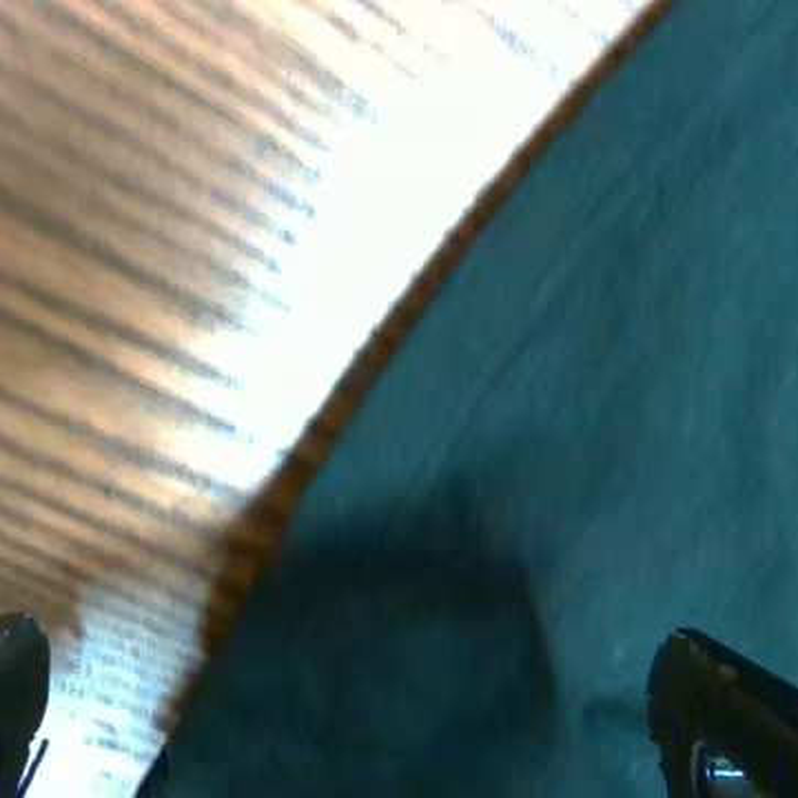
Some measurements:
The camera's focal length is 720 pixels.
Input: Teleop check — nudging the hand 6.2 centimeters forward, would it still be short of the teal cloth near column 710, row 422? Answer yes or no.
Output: no
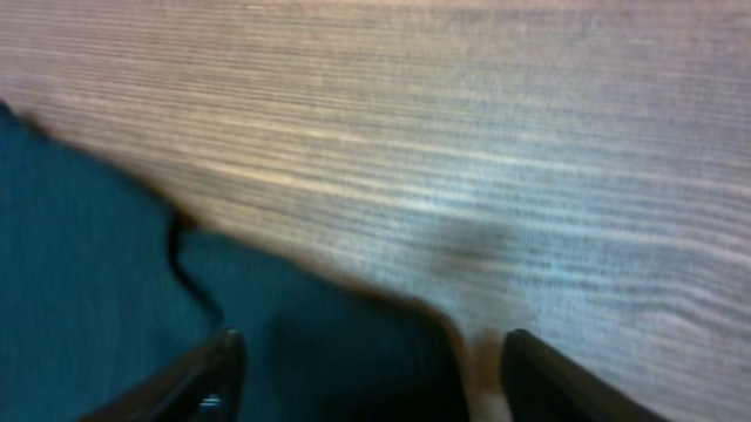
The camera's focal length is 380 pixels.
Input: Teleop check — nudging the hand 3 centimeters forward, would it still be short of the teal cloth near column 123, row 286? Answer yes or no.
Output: yes
